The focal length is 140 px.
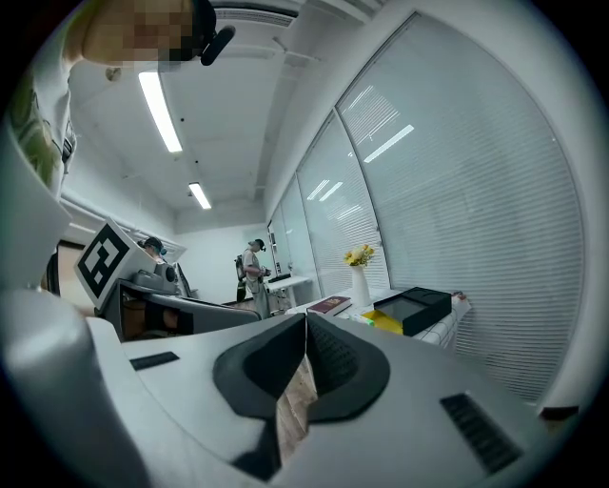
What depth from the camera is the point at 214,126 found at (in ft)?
5.979

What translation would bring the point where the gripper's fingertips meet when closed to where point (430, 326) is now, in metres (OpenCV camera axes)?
(0.451, 0.246, 0.269)

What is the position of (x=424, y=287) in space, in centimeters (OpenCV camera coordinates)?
(68.9, 25.9, 68.1)

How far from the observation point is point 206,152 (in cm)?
231.6

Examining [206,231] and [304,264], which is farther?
[206,231]

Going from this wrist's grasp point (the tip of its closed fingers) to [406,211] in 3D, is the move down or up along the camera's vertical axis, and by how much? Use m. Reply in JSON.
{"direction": "up", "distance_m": 0.243}

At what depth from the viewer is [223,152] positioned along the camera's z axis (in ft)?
8.189

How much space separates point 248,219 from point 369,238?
4.571 meters

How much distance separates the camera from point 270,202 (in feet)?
12.858

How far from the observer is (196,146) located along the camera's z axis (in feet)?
6.847

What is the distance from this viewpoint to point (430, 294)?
469 mm

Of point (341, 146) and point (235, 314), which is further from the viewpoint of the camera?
point (341, 146)

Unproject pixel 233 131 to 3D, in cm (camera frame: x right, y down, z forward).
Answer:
(-134.1, -205.1, 206.8)

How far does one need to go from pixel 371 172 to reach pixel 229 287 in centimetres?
471.5

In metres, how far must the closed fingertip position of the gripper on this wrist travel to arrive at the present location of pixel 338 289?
1.542

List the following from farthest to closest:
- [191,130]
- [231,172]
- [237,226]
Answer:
1. [237,226]
2. [231,172]
3. [191,130]

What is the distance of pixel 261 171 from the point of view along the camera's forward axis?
3.603 m

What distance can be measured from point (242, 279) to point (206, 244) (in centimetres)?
278.8

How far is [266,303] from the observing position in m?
2.559

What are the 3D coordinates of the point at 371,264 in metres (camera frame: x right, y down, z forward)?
(0.497, 0.164, 1.042)

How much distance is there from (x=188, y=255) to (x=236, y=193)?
2581 mm

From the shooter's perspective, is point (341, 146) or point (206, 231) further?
point (206, 231)

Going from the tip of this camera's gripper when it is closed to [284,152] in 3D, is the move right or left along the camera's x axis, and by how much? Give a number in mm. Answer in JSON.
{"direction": "left", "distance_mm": 396}

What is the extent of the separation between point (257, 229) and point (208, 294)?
105.41 inches

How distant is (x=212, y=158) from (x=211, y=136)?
2.101 ft

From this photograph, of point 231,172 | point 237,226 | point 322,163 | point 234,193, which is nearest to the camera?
point 322,163

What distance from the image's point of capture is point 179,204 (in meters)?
3.729
